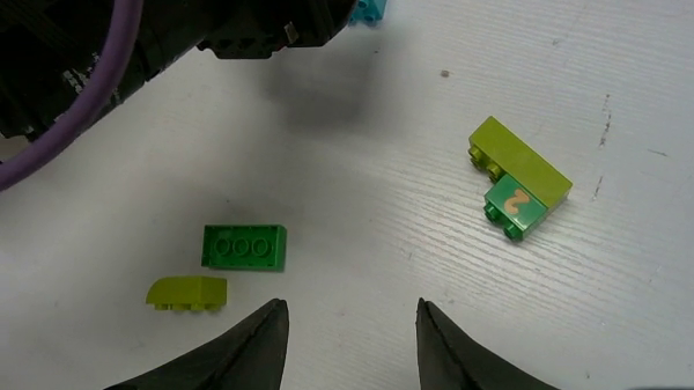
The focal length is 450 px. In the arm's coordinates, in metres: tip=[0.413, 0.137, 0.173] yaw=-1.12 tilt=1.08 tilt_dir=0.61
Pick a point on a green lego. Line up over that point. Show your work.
Green lego: pixel (233, 248)
Where the gripper would land: (430, 326)
Gap right in the image: about -0.143 m
Gap up in the image: about 0.057 m
Image right, in the arm's axes = (cos(yaw), sin(yaw)) = (cos(-1.12), sin(-1.12)) = (0.436, -0.900)
Image up, in the arm's axes = (-sin(yaw), cos(yaw)) = (0.900, 0.436)
Move = gap right * image right + gap up * image up = -0.143 * (0.436, -0.900) + 0.057 * (0.900, 0.436) = (-0.011, 0.154) m
New position = tip + move = (0.413, 0.137) + (-0.011, 0.154) = (0.402, 0.291) m
Length of the move = sqrt((-0.011)^2 + 0.154^2) = 0.154 m
Lined up before moving (within 0.02 m)? 0.154 >= 0.02, so no
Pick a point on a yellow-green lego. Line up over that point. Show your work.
Yellow-green lego: pixel (176, 292)
Where the gripper would land: (430, 326)
Gap right in the image: about -0.175 m
Gap up in the image: about 0.024 m
Image right, in the arm's axes = (cos(yaw), sin(yaw)) = (cos(-1.12), sin(-1.12)) = (0.436, -0.900)
Image up, in the arm's axes = (-sin(yaw), cos(yaw)) = (0.900, 0.436)
Move = gap right * image right + gap up * image up = -0.175 * (0.436, -0.900) + 0.024 * (0.900, 0.436) = (-0.055, 0.168) m
New position = tip + move = (0.413, 0.137) + (-0.055, 0.168) = (0.358, 0.305) m
Length of the move = sqrt((-0.055)^2 + 0.168^2) = 0.177 m
Lined up before moving (within 0.02 m)? 0.177 >= 0.02, so no
